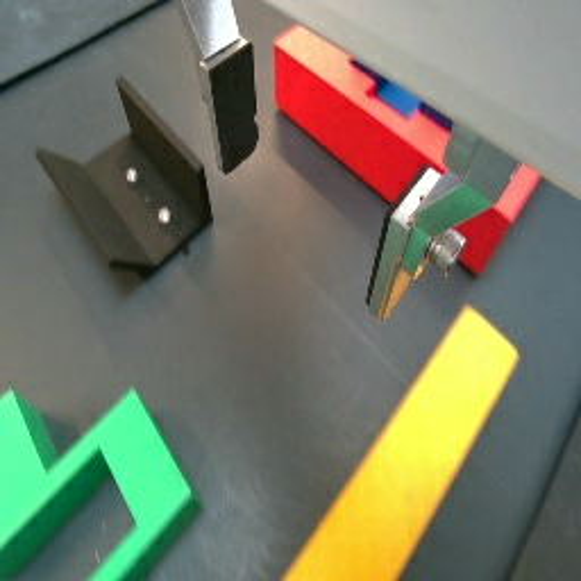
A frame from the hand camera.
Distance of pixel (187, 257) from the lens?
29.0 cm
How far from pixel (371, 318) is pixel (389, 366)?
3.0 cm
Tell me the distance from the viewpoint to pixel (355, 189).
32.2 cm
